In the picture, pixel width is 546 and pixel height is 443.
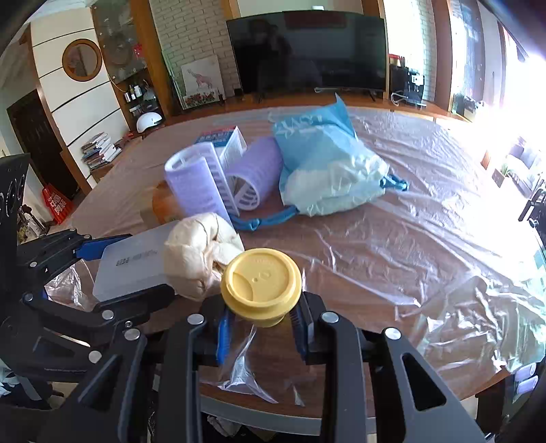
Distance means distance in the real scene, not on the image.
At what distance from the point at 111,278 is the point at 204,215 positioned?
0.088m

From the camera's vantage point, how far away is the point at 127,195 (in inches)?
10.27

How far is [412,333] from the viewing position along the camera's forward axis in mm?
98

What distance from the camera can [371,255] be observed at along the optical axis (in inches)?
5.58

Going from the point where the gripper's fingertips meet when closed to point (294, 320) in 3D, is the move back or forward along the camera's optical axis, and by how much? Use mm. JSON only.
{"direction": "back", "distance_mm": 44}

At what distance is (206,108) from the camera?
163.9cm

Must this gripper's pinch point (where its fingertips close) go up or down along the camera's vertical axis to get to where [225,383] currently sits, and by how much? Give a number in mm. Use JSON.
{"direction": "down", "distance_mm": 54}

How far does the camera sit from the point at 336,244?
0.503 feet

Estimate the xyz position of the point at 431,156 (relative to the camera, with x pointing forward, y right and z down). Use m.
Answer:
(0.216, 0.239, -0.105)

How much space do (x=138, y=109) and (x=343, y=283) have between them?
2.431 metres

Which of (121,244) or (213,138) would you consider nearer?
(121,244)

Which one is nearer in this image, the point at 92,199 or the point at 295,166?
the point at 295,166

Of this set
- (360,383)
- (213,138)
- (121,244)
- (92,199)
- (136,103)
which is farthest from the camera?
(136,103)

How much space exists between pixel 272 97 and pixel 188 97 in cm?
78.9

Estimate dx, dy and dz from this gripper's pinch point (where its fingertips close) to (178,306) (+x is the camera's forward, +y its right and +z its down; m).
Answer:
(0.009, -0.064, 0.019)

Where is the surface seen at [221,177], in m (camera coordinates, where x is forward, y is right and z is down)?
(0.142, -0.030, -0.037)

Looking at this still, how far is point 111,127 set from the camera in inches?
60.11

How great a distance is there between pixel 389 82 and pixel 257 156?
1893 mm

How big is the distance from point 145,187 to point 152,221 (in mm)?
140

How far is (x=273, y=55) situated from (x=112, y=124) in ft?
5.473

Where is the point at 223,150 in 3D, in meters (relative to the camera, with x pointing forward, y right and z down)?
(0.187, -0.039, -0.076)

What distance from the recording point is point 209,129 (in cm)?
36.8

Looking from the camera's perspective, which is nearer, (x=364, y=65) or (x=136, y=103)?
(x=364, y=65)

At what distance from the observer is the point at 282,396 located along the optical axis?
0.298 feet

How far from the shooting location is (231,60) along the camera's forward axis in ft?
4.877

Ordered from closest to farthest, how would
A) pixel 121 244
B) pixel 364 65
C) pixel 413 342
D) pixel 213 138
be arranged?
pixel 413 342
pixel 121 244
pixel 213 138
pixel 364 65

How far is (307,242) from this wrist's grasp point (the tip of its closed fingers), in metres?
0.052
